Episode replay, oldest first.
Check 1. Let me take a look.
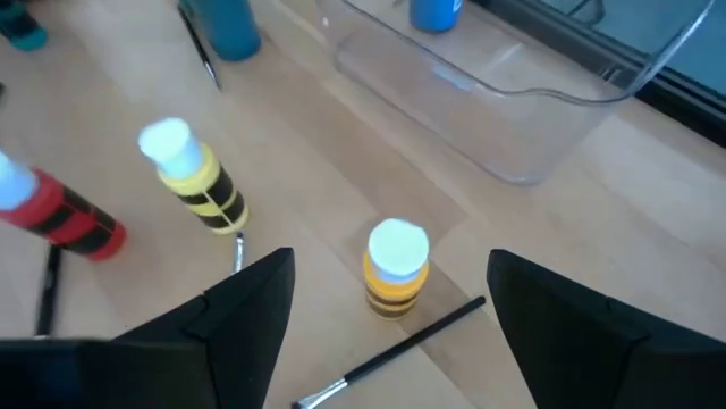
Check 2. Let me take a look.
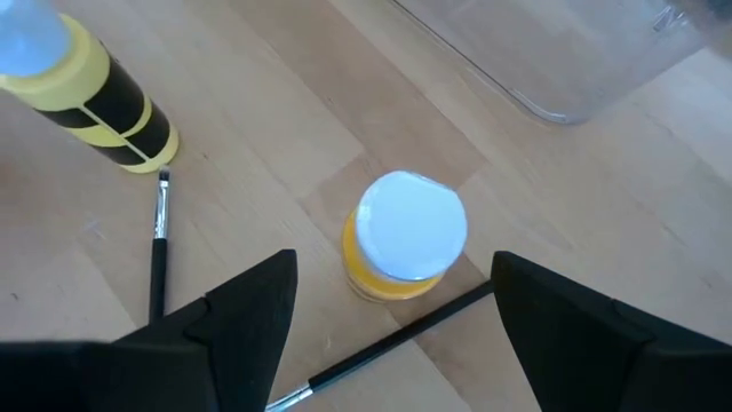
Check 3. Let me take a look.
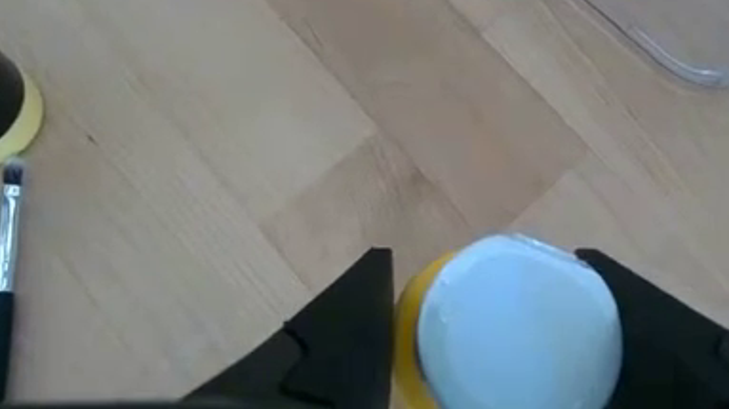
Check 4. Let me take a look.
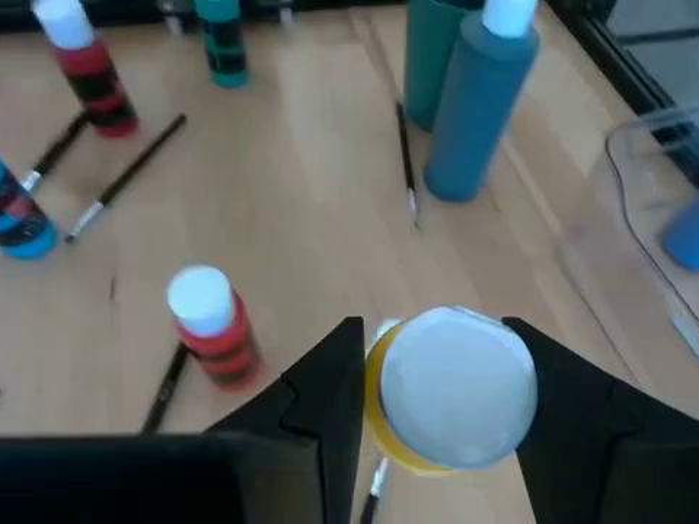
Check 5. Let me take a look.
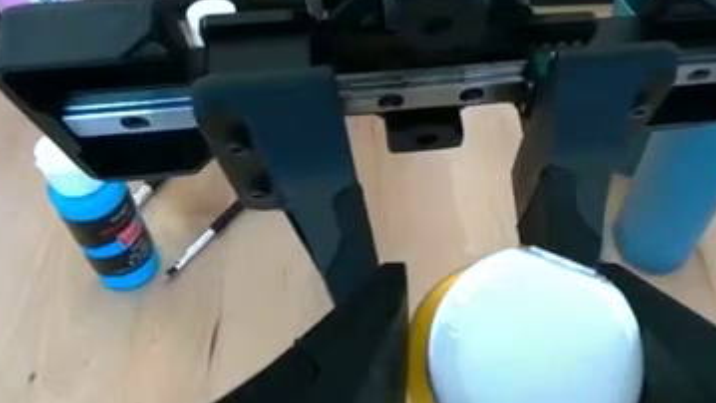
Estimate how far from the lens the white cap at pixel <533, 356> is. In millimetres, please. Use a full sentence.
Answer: In this image, the depth of the white cap at pixel <533, 356> is roughly 76 mm.
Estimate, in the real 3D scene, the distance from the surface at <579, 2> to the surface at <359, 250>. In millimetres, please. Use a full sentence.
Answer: Taking depth into account, the surface at <579, 2> and the surface at <359, 250> are 479 mm apart.
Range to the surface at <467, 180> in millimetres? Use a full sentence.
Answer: Seen from the camera, the surface at <467, 180> lies at a depth of 421 mm.
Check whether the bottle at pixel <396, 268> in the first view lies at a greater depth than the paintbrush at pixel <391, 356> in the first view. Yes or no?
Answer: No.
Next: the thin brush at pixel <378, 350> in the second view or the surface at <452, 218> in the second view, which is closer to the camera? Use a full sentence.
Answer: From the camera's viewpoint, the closer of the thin brush at pixel <378, 350> in the second view and the surface at <452, 218> in the second view is the surface at <452, 218> in the second view.
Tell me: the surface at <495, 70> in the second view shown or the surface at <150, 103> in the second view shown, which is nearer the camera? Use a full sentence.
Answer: Looking at the surface at <495, 70> in the second view shown and the surface at <150, 103> in the second view shown, what sits nearer the lens is the surface at <150, 103> in the second view shown.
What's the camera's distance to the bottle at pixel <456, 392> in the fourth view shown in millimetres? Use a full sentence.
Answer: Seen from the camera, the bottle at pixel <456, 392> in the fourth view shown lies at a depth of 76 mm.
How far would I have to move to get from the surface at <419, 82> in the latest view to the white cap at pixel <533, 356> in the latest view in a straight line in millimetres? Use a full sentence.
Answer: The Euclidean distance from the surface at <419, 82> in the latest view to the white cap at pixel <533, 356> in the latest view measures 94 mm.
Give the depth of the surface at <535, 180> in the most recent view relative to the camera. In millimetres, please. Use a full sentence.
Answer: The surface at <535, 180> in the most recent view sits 152 mm from the camera.
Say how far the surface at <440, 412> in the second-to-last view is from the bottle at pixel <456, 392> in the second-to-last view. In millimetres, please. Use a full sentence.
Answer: Taking depth into account, the surface at <440, 412> in the second-to-last view and the bottle at pixel <456, 392> in the second-to-last view are 4 mm apart.
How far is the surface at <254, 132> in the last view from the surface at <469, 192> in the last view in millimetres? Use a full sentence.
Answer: The Euclidean distance from the surface at <254, 132> in the last view to the surface at <469, 192> in the last view measures 294 mm.
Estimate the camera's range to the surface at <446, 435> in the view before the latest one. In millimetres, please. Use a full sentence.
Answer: Measured from the camera, the surface at <446, 435> in the view before the latest one is 75 mm away.
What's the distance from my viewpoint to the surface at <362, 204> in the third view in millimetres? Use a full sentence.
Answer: The surface at <362, 204> in the third view is at a depth of 185 mm.
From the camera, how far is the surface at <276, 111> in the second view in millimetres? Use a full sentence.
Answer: The picture puts the surface at <276, 111> in the second view at a depth of 205 mm.
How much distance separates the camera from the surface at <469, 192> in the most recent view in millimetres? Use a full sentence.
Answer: The picture puts the surface at <469, 192> in the most recent view at a depth of 415 mm.
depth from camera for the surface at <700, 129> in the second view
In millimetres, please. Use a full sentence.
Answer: The surface at <700, 129> in the second view has a depth from the camera of 214 mm.
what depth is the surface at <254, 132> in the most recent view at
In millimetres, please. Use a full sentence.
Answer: The range from the camera to the surface at <254, 132> in the most recent view is 136 mm.
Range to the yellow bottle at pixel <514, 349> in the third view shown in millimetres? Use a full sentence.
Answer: The yellow bottle at pixel <514, 349> in the third view shown appears at a camera distance of 76 mm.
